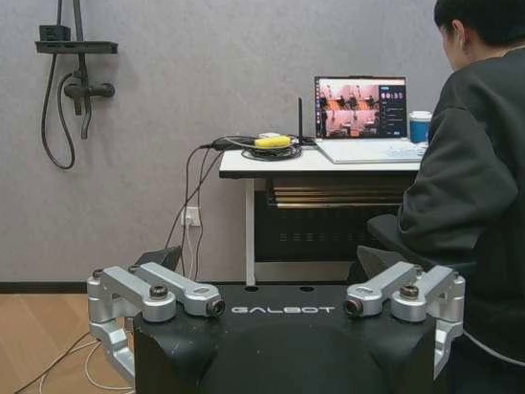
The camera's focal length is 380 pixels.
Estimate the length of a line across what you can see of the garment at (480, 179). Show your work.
Actual size ≈ 53.3 cm
Endpoints: (480, 61), (480, 340)
Size in the image = 340 − 61 = 279 px
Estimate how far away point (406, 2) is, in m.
1.433
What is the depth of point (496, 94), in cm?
62.5
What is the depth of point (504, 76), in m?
0.639
